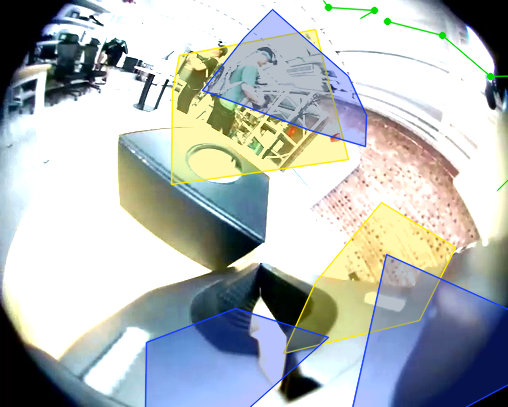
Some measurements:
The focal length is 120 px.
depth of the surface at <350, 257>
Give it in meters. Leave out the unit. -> 1.28
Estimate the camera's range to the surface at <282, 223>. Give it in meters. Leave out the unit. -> 0.28
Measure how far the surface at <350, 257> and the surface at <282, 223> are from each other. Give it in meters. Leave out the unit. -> 1.71
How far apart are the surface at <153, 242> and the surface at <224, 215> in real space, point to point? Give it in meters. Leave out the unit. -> 0.08
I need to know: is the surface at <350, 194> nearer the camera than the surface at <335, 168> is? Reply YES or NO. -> NO
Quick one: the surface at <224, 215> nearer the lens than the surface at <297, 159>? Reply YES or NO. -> YES
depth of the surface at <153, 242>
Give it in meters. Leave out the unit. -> 0.09
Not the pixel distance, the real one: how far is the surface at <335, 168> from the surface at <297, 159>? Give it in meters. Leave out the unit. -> 0.56
